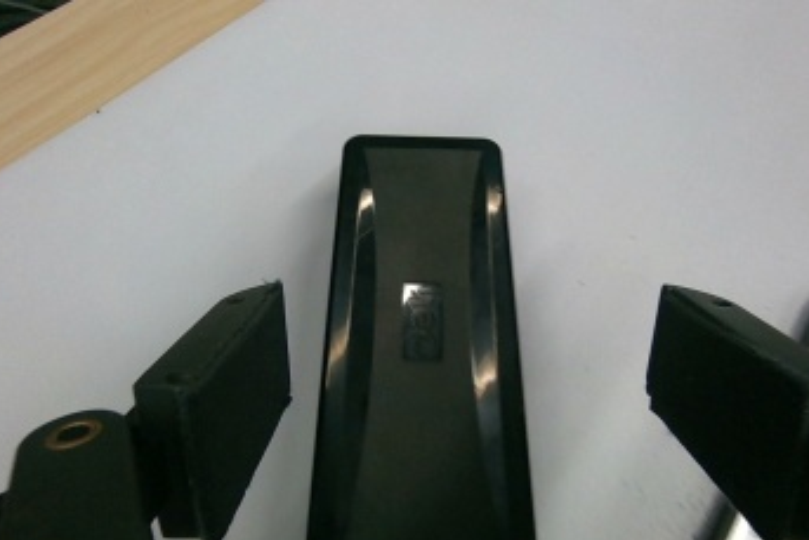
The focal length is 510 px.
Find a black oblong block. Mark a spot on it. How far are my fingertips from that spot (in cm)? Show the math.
Where the fingertips would meet: at (468, 317), depth ≈ 11.4 cm
Black oblong block: at (421, 352), depth ≈ 12.7 cm
Forward = object depth - fingertip depth = 12.7 - 11.4 = 1.3 cm
Right of the fingertips ≈ -1.1 cm
Down from the fingertips ≈ 1.0 cm
Total distance = sqrt(forward^2 + right^2 + down^2) = sqrt(1.3^2 + (-1.1)^2 + 1.0^2) = 2.0 cm
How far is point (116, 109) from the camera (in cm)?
19.7
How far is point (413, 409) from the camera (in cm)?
12.1
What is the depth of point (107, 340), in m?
0.156
